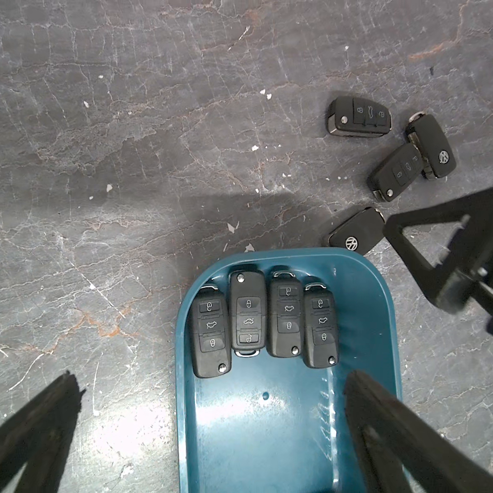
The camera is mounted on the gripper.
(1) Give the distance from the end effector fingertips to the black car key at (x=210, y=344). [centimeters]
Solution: Distance is 13.1 cm.
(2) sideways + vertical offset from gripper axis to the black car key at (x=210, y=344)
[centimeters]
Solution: Move the gripper 0.1 cm left and 8.6 cm down.
